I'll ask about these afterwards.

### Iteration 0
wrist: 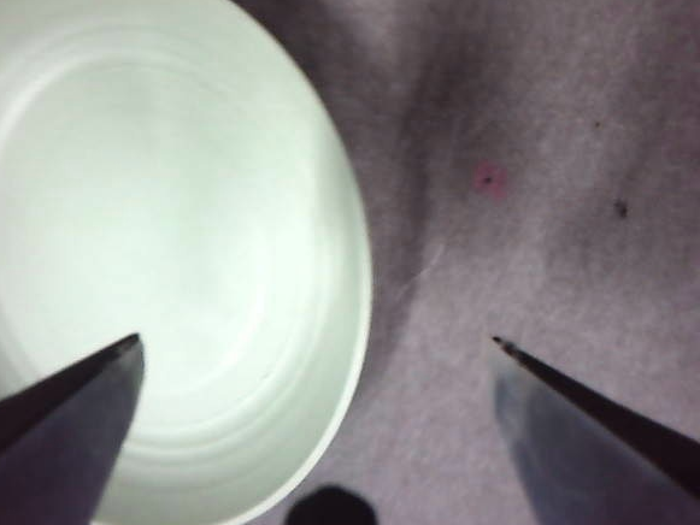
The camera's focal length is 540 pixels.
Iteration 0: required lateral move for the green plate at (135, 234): Left

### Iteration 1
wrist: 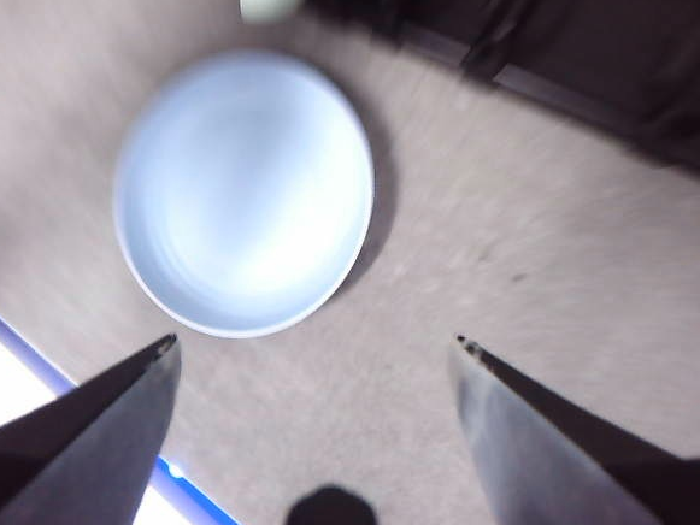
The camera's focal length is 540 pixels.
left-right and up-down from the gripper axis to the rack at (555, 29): Right: 14.5 centimeters, up: 7.4 centimeters
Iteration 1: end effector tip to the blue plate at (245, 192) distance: 29.4 centimeters
